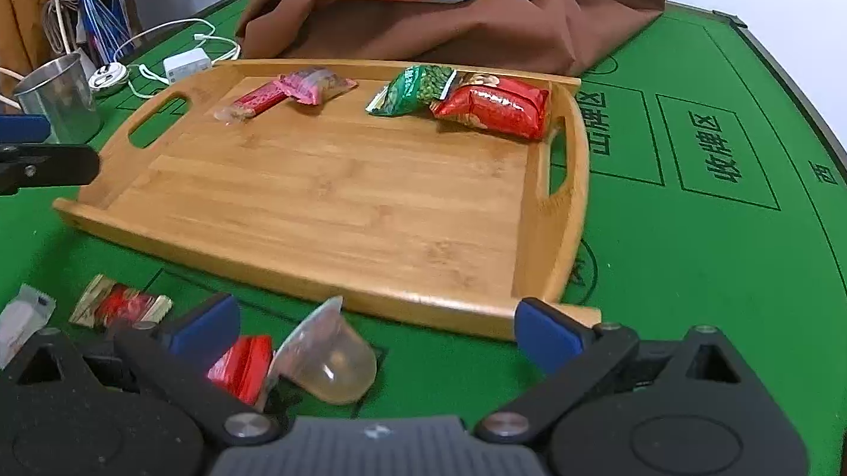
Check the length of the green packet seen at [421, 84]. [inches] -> 3.1 inches
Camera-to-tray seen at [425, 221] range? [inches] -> 10.4 inches
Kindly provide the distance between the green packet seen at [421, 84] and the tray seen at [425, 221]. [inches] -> 4.9 inches
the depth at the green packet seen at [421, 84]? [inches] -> 13.3 inches
